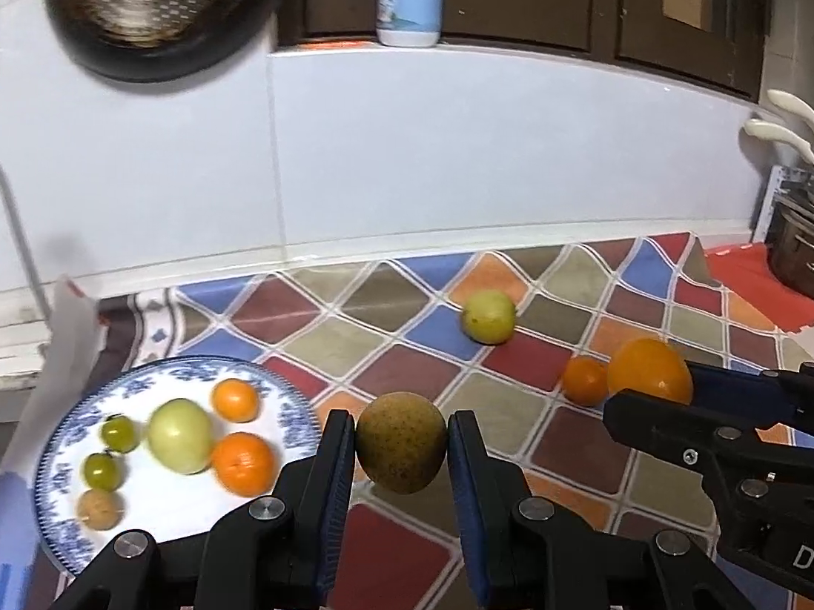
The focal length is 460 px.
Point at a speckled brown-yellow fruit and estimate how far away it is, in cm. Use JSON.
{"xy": [399, 428], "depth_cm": 11.3}
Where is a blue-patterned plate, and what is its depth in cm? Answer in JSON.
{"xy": [168, 505], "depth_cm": 24.4}
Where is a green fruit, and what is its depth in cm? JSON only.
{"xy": [181, 438], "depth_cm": 24.9}
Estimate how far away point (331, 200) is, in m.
0.419
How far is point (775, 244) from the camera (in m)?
0.526
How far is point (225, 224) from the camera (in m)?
0.405
